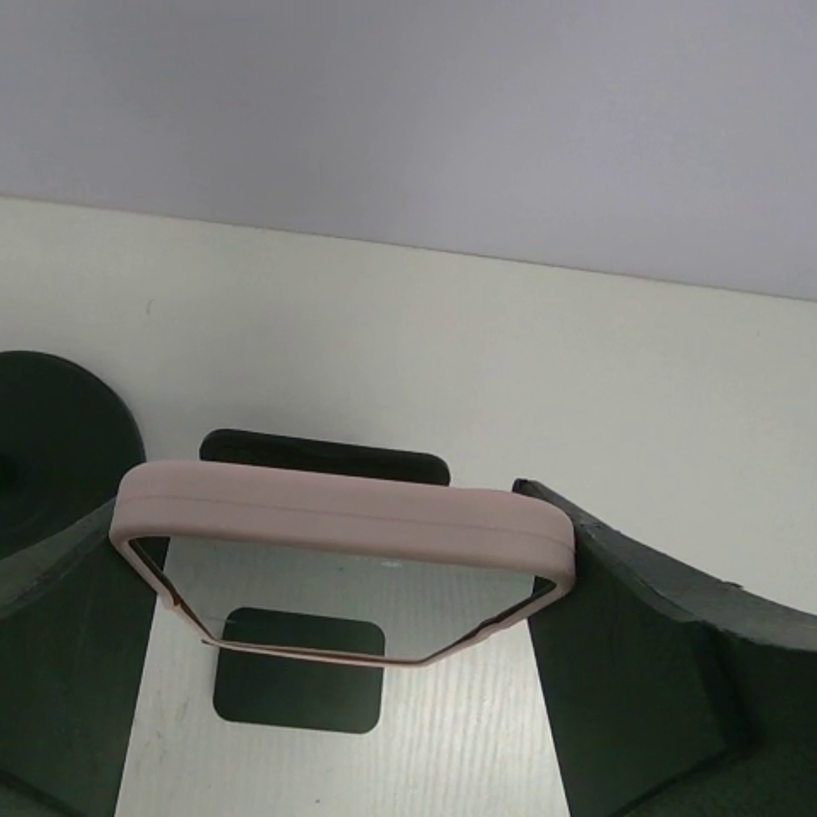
TCP lateral offset to the pink case at <205, 501> (millimeters; positive means right): -20
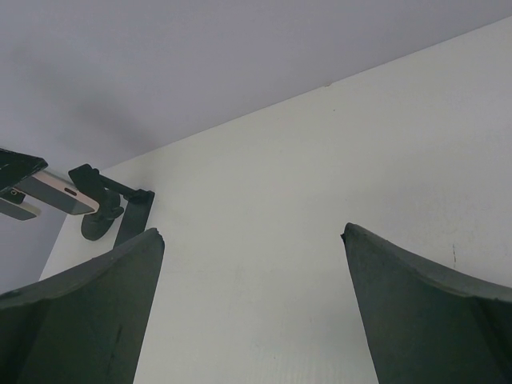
TCP lateral offset to the phone stand at <93, 184> (millimeters; use signs: + is right): -258
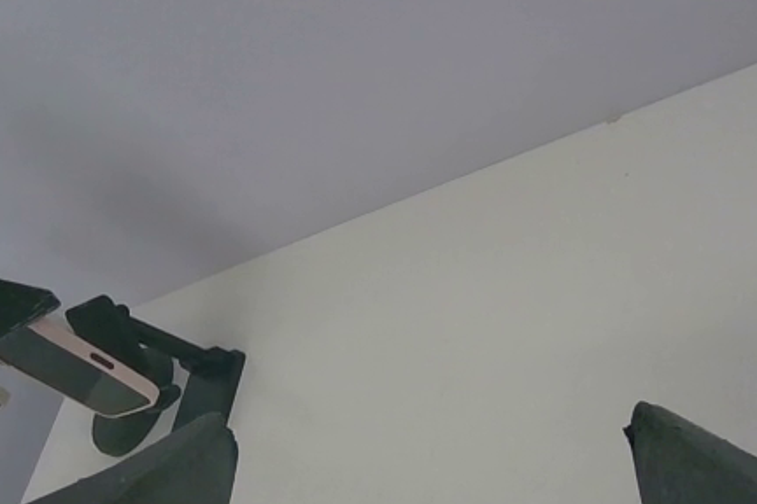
TCP lateral offset to the phone stand at <106, 324> (millimeters; count right as positive): -248
